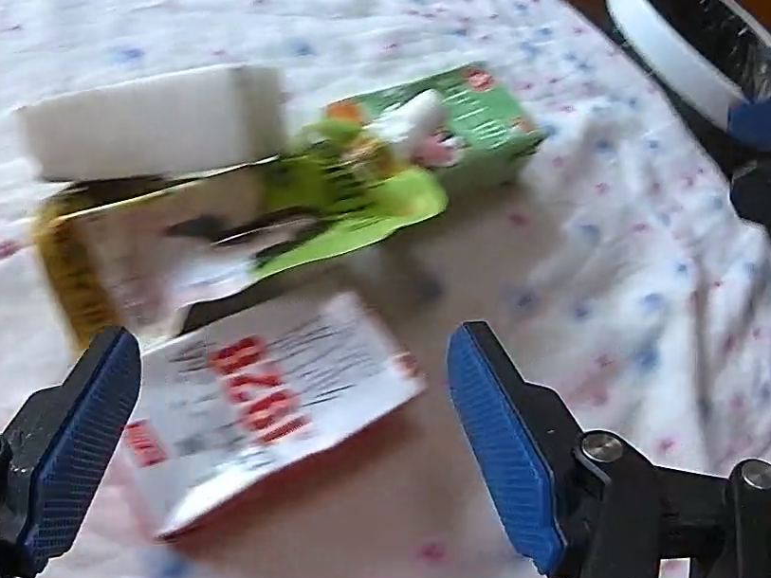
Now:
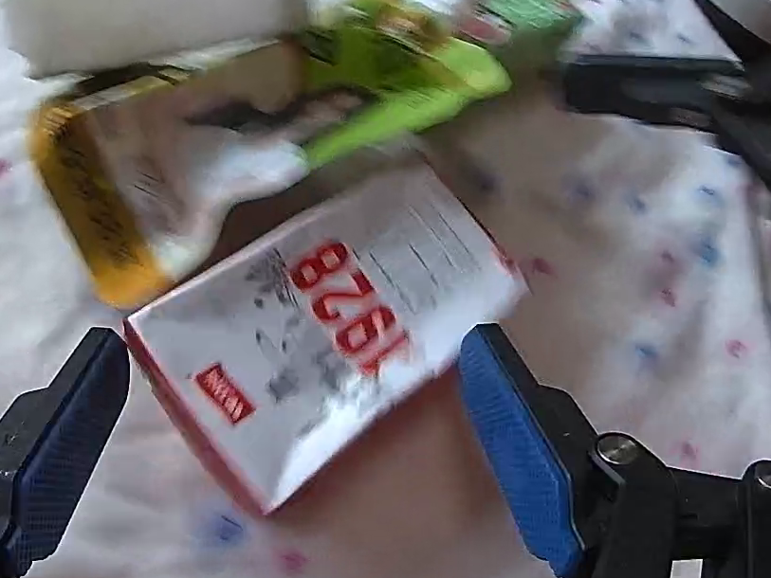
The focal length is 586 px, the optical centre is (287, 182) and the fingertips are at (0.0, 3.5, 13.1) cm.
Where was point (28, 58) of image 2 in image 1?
[36, 162]
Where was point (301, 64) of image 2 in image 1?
[262, 188]
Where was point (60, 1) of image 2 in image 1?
[62, 120]
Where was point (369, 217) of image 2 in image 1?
[289, 323]
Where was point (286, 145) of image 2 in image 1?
[243, 258]
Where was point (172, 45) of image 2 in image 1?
[154, 165]
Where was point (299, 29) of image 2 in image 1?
[261, 160]
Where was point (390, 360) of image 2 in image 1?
[286, 437]
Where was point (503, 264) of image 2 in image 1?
[406, 372]
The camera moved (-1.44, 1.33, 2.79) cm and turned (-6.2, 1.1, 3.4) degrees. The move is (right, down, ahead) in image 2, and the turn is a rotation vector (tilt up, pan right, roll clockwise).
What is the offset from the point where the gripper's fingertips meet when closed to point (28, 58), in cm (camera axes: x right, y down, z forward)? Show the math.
In image 1: (36, 162)
Lens distortion: too large to triangulate
Depth by eye ~ 14.4 cm
Right of the camera ~ -6.9 cm
Down from the camera ~ -3.3 cm
From the fingertips = (right, down, depth) - fingertips = (-6.9, -3.3, 14.4) - (0.0, 3.5, 13.1) = (-6.9, -6.8, 1.3) cm
Between the fingers? no
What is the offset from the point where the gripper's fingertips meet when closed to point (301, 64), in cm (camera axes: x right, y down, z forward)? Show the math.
In image 1: (262, 188)
Lens distortion: small
Corrected for the turn = (262, 188) rotated by (6.2, -1.1, -3.4) degrees = (249, 126)
Disparity in y = 126 - 64 = 62 px
Pixels from centre = 126 - 182 = -56 px
Depth = (focal length * move down - pixels from centre * move ahead) / disparity = (586 * 1.33 - (-56) * 2.79) / 62 = (779.38 - (-156.24)) / 62 = 935.62 / 62 = 15.1 cm
Right of the camera = (x - centre x) * depth / focal length = (301 - 287) * 15.1 / 586 = 0.4 cm
Down from the camera = (y - centre y) * depth / focal length = (64 - 182) * 15.1 / 586 = -3.0 cm
From the fingertips = (right, down, depth) - fingertips = (0.4, -3.0, 15.1) - (0.0, 3.5, 13.1) = (0.4, -6.5, 2.0) cm
Between the fingers? no
